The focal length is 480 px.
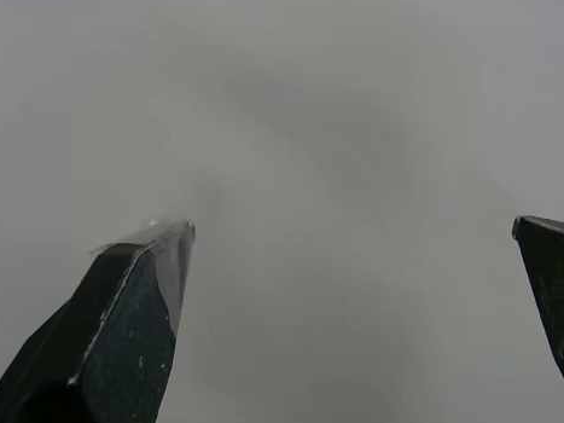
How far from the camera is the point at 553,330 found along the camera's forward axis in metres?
0.083

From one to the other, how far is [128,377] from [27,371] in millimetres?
14

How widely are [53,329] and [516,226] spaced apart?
3.38 inches

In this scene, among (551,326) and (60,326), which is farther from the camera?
(551,326)

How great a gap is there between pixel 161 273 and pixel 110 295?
0.054 feet

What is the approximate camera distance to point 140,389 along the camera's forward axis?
72 millimetres

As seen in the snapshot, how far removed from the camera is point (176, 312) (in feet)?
0.295

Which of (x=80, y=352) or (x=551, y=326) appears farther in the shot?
(x=551, y=326)

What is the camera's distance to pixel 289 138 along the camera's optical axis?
13.7 cm

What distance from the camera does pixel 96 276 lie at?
70 millimetres

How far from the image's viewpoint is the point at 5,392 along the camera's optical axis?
0.191ft

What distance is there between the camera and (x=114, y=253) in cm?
7.5

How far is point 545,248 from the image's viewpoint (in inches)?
3.44

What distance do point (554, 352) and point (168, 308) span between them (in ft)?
0.224

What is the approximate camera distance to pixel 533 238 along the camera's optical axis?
92mm

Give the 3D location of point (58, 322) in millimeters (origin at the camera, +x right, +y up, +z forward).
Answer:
(-29, -14, 63)

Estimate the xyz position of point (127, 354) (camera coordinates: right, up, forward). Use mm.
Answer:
(-22, -20, 68)

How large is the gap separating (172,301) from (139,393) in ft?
0.063

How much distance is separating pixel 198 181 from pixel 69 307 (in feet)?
0.232

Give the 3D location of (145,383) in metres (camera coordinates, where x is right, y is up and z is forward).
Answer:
(-0.021, -0.026, 0.074)
